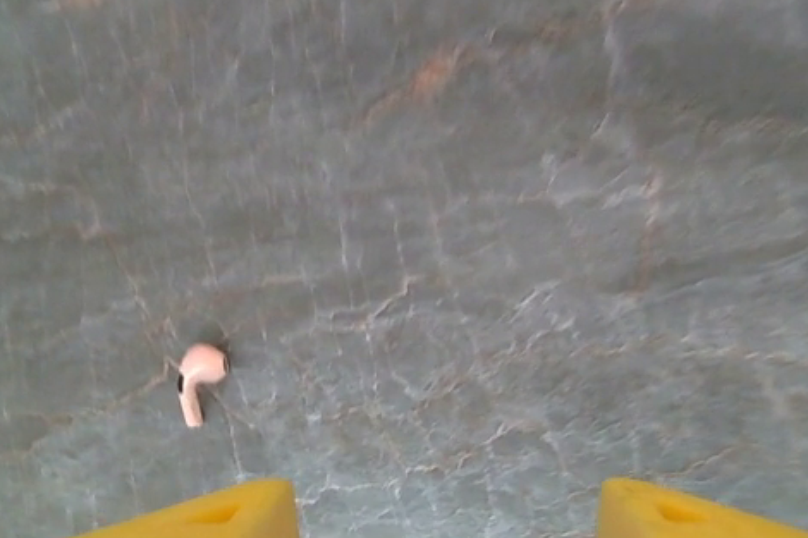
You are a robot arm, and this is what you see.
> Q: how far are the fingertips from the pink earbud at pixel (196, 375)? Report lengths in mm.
180 mm
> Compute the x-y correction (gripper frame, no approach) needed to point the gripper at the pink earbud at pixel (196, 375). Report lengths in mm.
left: 92 mm, then down: 76 mm
